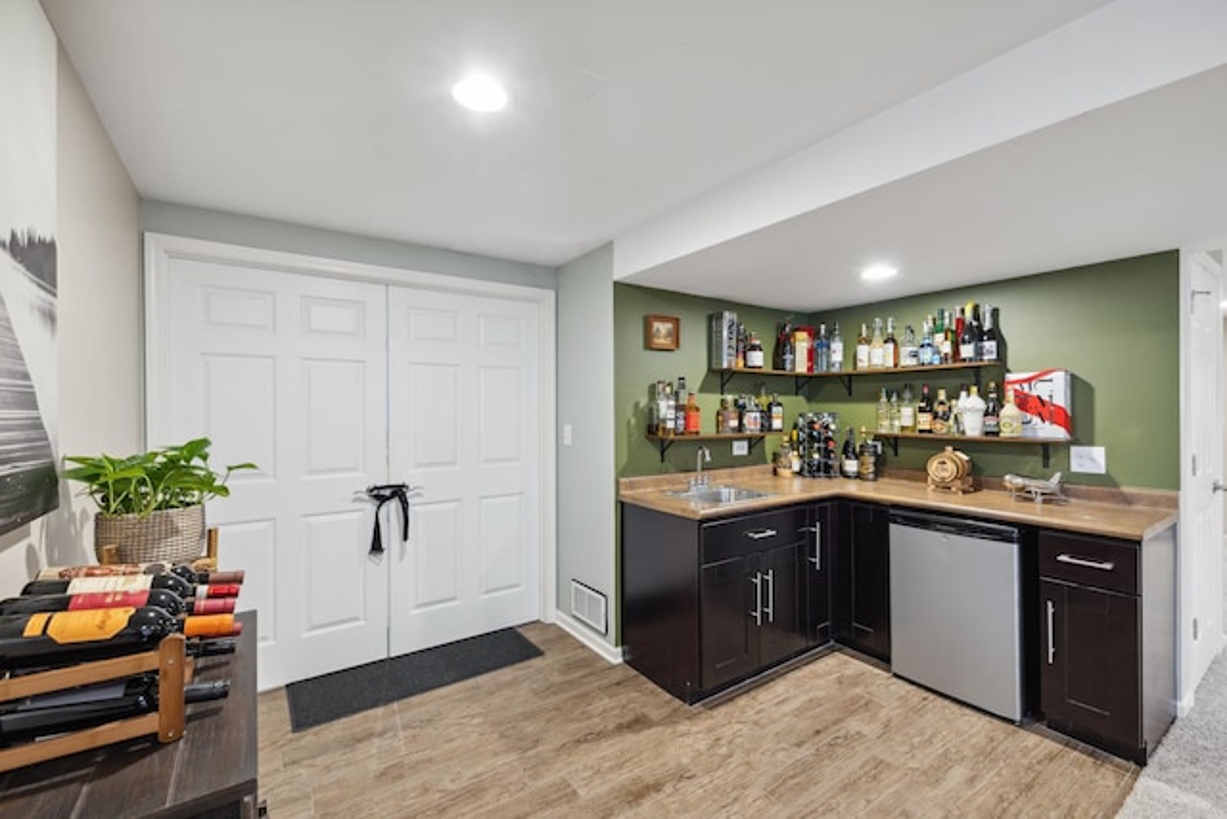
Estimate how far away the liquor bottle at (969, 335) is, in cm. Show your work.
Edge pixels: (970, 301), (969, 362)
True size ≈ 32.9 cm
Apparent size = √((970 - 969)² + (362 - 301)²) = 61 px
Focal length ≈ 550 px
Distance from the camera = focal length · true size / apparent size = 550 · 32.9 / 61 = 296.6 cm
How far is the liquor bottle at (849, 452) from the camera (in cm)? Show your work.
Edge pixels: (849, 426), (849, 478)
True size ≈ 33.3 cm
Apparent size = 478 - 426 = 52 px
Distance from the camera = focal length · true size / apparent size = 550 · 33.3 / 52 = 352.2 cm
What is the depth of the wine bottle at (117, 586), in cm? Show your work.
Edge pixels: (26, 586), (239, 586)
True size ≈ 37.1 cm
Apparent size = 239 - 26 = 213 px
Distance from the camera = focal length · true size / apparent size = 550 · 37.1 / 213 = 95.8 cm
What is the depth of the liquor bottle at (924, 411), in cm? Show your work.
Edge pixels: (924, 383), (924, 433)
True size ≈ 29.1 cm
Apparent size = 433 - 383 = 50 px
Distance from the camera = focal length · true size / apparent size = 550 · 29.1 / 50 = 320.1 cm
